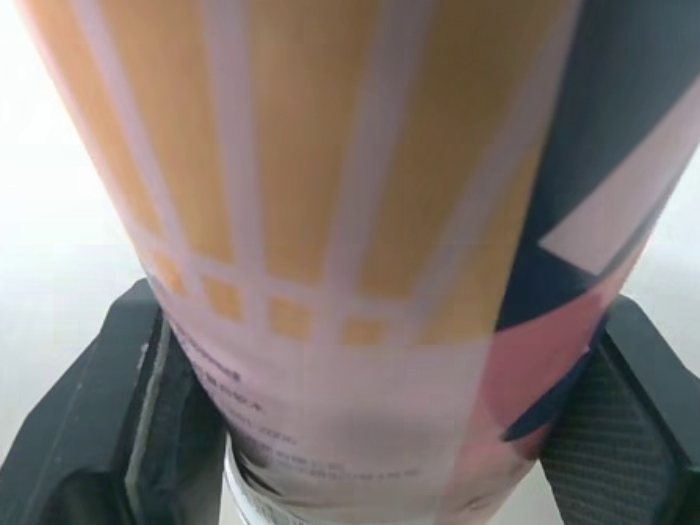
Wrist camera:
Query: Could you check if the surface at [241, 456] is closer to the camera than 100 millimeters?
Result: Yes.
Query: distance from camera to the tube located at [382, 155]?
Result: The depth is 50 millimeters.
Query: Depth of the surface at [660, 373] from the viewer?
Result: Maybe 68 millimeters.
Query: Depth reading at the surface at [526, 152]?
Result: 51 millimeters.
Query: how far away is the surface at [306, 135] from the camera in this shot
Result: Close to 49 millimeters.
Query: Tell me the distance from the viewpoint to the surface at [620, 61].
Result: Depth: 48 millimeters.
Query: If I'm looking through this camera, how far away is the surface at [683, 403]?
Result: That's 65 millimeters.
